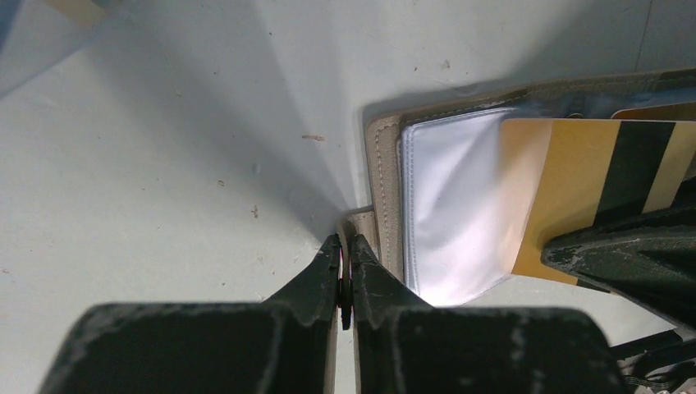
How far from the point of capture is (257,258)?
0.149 m

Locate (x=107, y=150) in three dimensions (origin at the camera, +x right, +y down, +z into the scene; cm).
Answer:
(-7.7, -1.5, 11.1)

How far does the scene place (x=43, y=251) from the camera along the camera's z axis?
12.8 centimetres

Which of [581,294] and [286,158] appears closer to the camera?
[286,158]

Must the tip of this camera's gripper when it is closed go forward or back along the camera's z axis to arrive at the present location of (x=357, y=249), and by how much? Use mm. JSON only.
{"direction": "back", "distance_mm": 27}

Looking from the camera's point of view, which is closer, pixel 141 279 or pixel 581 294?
pixel 141 279

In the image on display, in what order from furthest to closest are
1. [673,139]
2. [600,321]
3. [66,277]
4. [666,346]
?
[666,346], [600,321], [66,277], [673,139]

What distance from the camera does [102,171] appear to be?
11.4cm

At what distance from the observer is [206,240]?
13.9 centimetres

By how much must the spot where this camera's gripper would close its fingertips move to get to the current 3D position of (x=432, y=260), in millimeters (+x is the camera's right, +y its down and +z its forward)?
(39, 10, 11)

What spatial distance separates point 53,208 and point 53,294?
4.6 cm

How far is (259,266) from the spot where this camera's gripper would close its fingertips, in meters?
0.039

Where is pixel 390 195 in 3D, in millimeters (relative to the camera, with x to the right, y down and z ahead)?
(16, -1, 140)

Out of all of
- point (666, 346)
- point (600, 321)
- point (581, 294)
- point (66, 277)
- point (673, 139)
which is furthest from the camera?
point (666, 346)

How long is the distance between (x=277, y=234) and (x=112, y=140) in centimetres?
6.5

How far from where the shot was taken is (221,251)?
0.472ft

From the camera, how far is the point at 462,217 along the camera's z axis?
149 mm

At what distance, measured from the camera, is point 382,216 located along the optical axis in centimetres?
14.5

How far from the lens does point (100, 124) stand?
10.6 centimetres

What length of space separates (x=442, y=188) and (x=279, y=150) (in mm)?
65

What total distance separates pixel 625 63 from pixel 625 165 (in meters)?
0.038

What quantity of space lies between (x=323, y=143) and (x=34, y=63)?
3.24 inches

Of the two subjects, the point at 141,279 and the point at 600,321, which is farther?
the point at 600,321

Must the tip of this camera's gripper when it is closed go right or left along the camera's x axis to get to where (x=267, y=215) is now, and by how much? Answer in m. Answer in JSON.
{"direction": "left", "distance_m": 0.030}

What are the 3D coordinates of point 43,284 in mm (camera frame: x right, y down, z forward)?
(-120, 34, 137)

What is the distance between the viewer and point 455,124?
0.125m

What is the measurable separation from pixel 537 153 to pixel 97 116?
14.8cm
